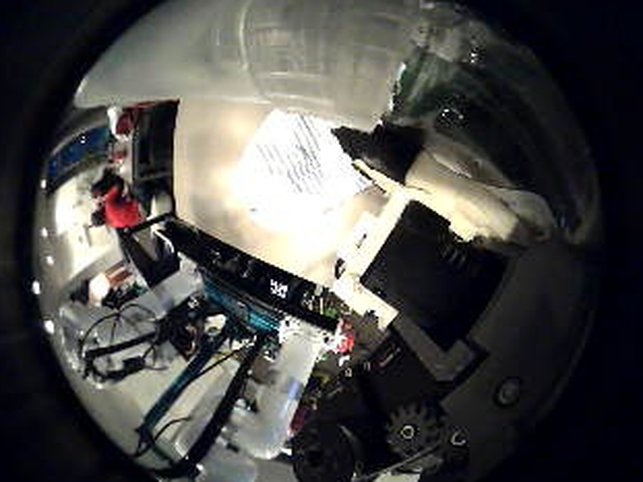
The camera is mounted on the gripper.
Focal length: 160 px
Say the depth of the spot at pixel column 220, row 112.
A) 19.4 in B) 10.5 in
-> B
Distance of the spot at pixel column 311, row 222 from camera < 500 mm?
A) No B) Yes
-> B
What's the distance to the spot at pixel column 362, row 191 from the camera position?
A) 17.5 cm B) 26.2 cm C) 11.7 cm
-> B
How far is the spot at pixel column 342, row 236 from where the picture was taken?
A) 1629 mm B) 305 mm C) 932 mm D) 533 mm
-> B
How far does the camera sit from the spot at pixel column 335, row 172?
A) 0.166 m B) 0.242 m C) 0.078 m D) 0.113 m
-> B
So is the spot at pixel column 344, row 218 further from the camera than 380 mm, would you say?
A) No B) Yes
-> A
